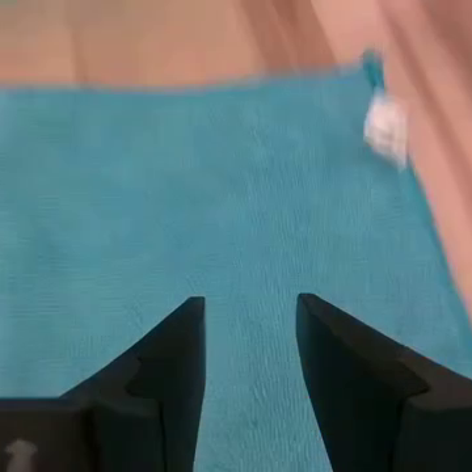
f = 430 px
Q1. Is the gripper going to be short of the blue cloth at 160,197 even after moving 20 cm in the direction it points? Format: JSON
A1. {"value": false}

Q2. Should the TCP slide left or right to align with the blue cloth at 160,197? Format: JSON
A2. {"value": "left"}

